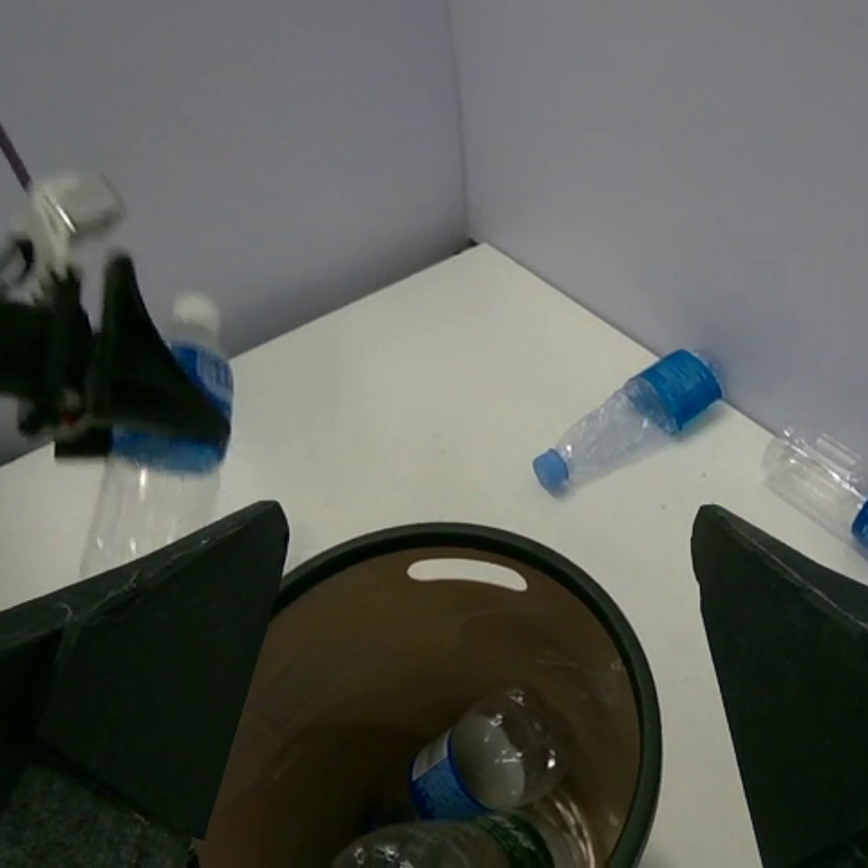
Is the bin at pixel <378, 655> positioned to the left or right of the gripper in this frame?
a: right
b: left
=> b
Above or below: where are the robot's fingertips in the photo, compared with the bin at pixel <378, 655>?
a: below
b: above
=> b
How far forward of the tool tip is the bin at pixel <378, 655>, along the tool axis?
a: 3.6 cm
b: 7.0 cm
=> b
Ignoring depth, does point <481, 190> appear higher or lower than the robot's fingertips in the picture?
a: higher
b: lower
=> a
